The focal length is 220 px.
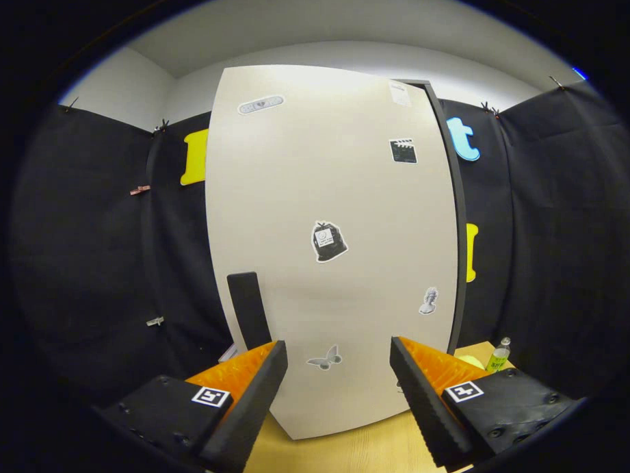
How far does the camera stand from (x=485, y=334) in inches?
28.80

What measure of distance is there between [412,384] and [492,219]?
939 mm

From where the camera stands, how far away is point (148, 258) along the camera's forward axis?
76.5 centimetres

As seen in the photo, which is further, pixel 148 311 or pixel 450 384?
pixel 148 311

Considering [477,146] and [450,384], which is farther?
[477,146]

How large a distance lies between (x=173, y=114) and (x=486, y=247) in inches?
68.47

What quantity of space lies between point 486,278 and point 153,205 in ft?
4.78

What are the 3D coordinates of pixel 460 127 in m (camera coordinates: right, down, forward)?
(0.594, -0.543, 0.691)

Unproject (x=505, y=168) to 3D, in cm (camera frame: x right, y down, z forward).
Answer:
(82.1, -36.8, 67.8)

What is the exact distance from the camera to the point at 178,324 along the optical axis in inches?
30.07

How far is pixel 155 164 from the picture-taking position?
77.2cm

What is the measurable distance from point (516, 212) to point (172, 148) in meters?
1.54

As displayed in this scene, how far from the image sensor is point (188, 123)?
0.77 m

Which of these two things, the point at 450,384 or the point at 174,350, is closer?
the point at 450,384

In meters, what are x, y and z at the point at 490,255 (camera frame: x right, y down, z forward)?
(0.721, 0.081, 0.721)

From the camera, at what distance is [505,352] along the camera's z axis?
39.3 cm

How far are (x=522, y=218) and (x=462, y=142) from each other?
0.47m

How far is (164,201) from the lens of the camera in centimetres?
77.6

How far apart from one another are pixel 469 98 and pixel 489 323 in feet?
4.16

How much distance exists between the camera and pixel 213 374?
88 mm

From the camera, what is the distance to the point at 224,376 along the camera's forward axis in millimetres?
89
